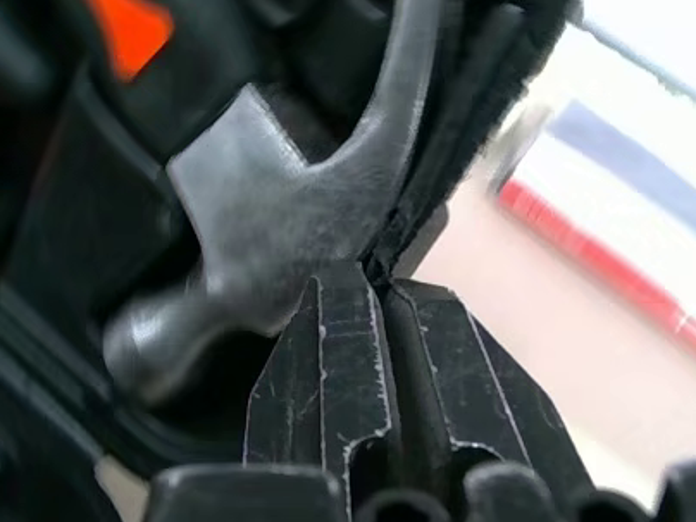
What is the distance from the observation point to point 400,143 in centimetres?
10.6

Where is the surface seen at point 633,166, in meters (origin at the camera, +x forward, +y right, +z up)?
(0.373, 0.154, 0.052)

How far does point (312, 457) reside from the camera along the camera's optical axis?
63 millimetres

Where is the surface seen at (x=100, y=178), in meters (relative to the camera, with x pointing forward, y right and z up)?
(0.141, -0.052, 0.017)

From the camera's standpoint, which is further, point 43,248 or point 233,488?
point 43,248

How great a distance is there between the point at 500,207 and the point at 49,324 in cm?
22.6

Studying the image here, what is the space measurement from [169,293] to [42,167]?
4.0 centimetres

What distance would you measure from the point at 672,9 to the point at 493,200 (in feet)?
1.324

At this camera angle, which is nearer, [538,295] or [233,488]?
[233,488]

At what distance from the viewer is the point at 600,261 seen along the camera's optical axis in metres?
0.315

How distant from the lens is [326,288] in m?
0.092

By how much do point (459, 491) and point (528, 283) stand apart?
238 mm

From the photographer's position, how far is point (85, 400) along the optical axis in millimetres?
154

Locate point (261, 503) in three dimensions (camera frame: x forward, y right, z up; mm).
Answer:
(58, -7, -21)

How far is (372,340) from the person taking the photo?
7.7cm

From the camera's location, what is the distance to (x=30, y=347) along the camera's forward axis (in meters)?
0.157

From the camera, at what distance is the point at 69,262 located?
15.2cm

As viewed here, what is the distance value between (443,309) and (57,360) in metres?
0.109

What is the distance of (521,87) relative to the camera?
0.103m

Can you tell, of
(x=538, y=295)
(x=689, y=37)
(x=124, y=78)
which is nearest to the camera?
(x=124, y=78)

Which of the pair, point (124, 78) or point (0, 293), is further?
point (0, 293)

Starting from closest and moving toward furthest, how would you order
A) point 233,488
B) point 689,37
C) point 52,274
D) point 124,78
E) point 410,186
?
point 233,488
point 410,186
point 124,78
point 52,274
point 689,37

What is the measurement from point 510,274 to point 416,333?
222 mm
